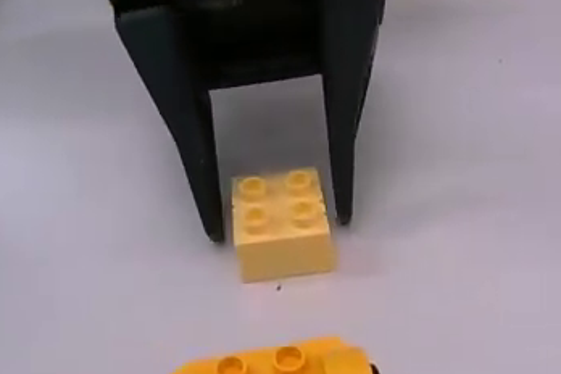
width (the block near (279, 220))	3cm
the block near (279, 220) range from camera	21cm
